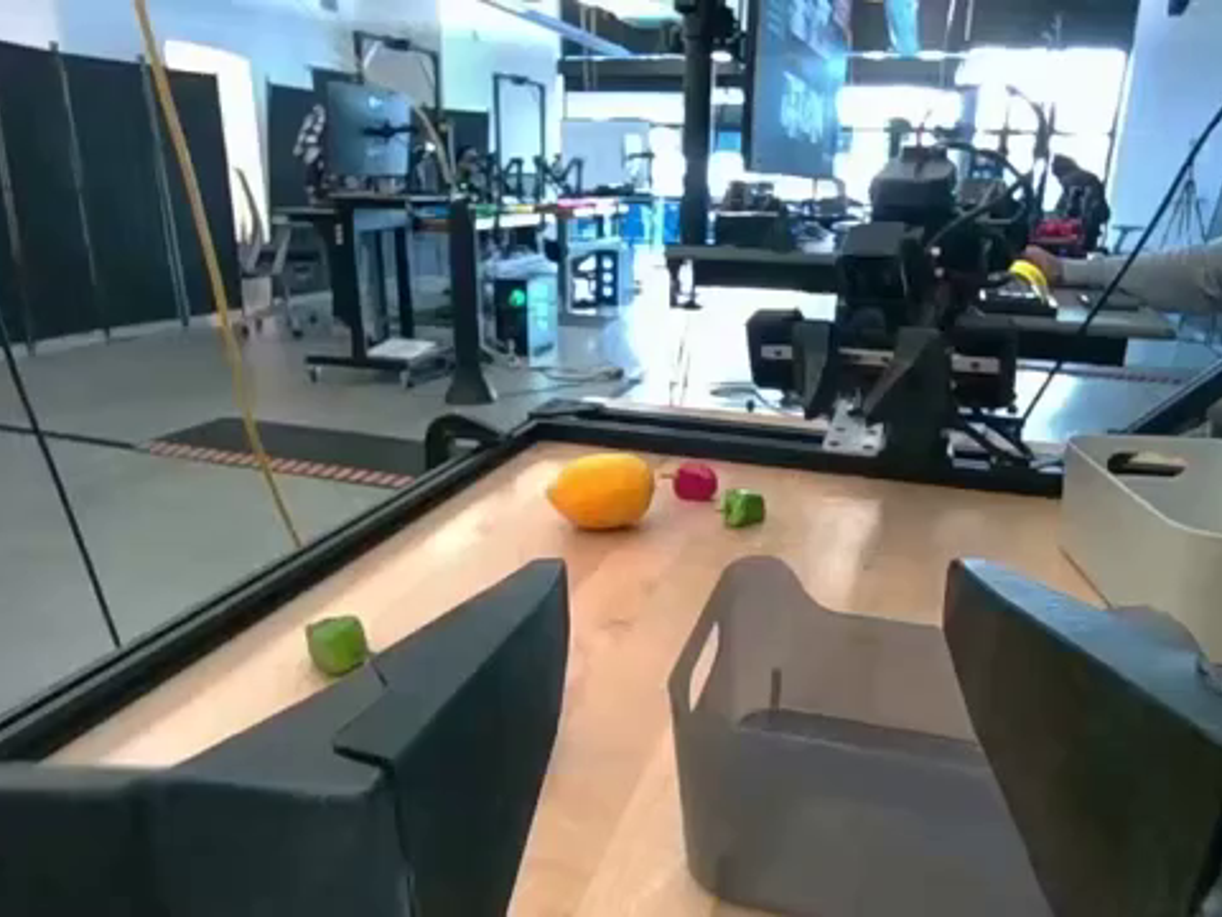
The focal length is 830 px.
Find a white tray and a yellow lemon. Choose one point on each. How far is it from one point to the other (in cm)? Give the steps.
White tray: at (1192, 546), depth ≈ 44.2 cm
Yellow lemon: at (604, 485), depth ≈ 60.7 cm
Gap across the image ≈ 33.4 cm
Depth gap = 60.7 - 44.2 = 16.5 cm
Straight-line distance = √(gap across the image² + depth gap²) = √(33.4² + 16.5²) = 37.3 cm
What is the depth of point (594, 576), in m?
0.55
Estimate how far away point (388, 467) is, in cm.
317.3
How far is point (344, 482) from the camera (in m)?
3.02
